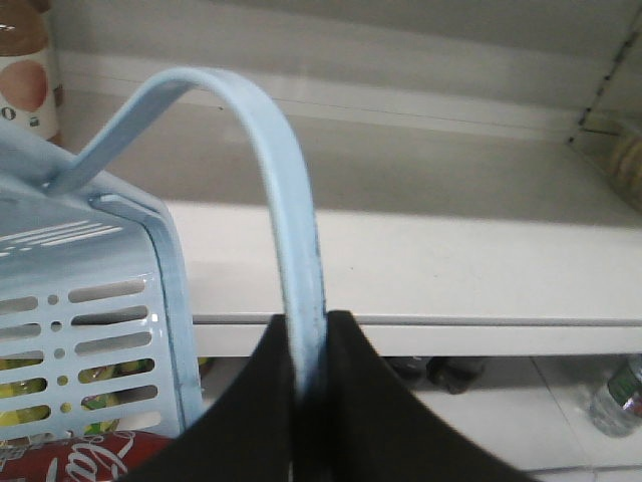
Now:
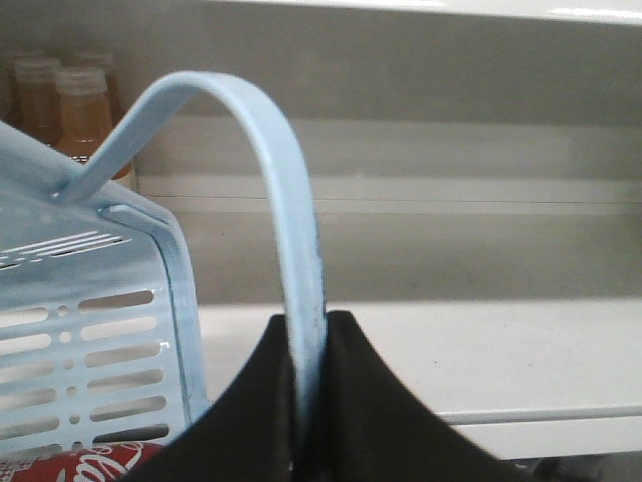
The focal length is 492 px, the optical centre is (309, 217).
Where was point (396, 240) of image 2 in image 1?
[329, 148]
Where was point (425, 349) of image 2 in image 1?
[344, 257]
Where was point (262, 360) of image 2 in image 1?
on the gripper
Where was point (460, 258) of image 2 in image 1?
[388, 172]
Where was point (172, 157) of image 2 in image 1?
[94, 31]
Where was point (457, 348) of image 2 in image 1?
[373, 257]
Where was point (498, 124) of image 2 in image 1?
[443, 38]
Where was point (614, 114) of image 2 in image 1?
[553, 43]
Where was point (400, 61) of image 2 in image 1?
out of view
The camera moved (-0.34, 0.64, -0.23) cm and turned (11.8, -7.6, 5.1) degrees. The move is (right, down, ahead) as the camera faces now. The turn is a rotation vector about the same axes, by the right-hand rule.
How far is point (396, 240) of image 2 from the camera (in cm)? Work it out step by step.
Match in image 1: (329, 148)
Lens distortion: small
Corrected for the turn = (329, 148) rotated by (-11.8, 7.6, -5.1) degrees = (393, 245)
Parallax in y = 245 - 240 = 5 px, too small to triangulate
Depth ≈ 61.0 cm
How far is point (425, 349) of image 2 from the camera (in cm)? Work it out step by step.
Match in image 1: (344, 257)
Lens distortion: small
Corrected for the turn = (344, 257) rotated by (-11.8, 7.6, -5.1) degrees = (422, 358)
Parallax in y = 358 - 349 = 9 px, too small to triangulate
Depth ≈ 43.5 cm
